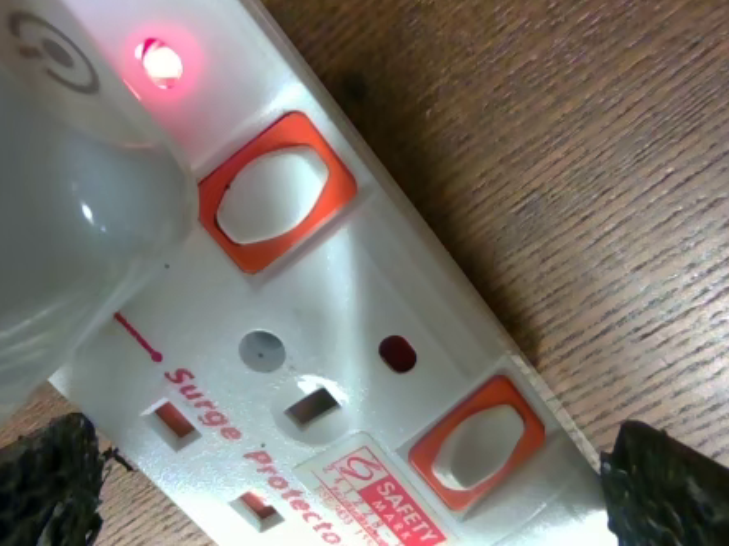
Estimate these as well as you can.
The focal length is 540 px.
L/R offset to the orange switch at (487, 436) - Right by 2.2 centimetres
the orange switch at (487, 436) offset above or below gripper aim (wrist camera) - Up by 0.5 centimetres
